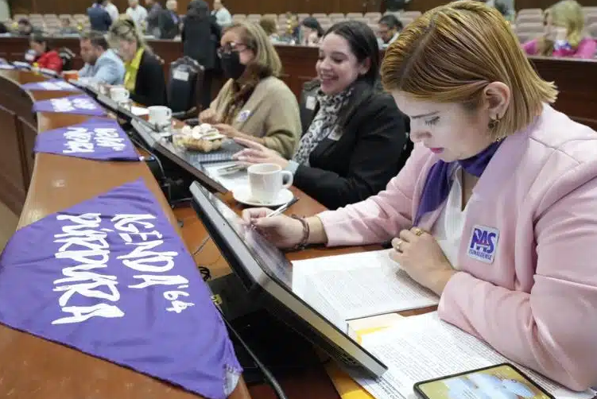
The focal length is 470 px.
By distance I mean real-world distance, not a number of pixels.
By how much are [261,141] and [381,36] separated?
434cm

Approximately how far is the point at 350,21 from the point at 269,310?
150cm

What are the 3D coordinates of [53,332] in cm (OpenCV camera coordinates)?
(-30, 16, 56)

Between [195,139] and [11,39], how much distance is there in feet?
24.5

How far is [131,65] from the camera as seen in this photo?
378 cm

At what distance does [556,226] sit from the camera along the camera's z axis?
725mm

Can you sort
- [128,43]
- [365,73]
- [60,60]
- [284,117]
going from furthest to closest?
1. [60,60]
2. [128,43]
3. [284,117]
4. [365,73]

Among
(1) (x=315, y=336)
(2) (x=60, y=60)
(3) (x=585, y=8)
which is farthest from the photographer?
(3) (x=585, y=8)

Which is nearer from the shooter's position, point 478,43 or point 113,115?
point 478,43

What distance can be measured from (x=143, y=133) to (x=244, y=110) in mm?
854

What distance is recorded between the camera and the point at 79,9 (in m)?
12.1

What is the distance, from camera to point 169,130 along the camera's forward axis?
194 centimetres

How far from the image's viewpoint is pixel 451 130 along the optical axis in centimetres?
82

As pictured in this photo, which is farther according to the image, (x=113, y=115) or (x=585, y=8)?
(x=585, y=8)

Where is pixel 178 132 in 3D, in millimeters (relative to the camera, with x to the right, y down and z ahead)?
(-499, -279, 1898)

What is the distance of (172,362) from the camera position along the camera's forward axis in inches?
20.9

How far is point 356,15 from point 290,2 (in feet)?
6.97

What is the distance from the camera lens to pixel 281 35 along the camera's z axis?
305 inches

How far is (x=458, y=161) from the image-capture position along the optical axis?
0.94 metres

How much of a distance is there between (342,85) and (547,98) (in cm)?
96

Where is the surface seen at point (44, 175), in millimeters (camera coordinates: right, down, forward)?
(-655, -62, 1161)

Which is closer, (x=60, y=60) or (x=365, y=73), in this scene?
(x=365, y=73)

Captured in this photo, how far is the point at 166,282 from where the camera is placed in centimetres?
69
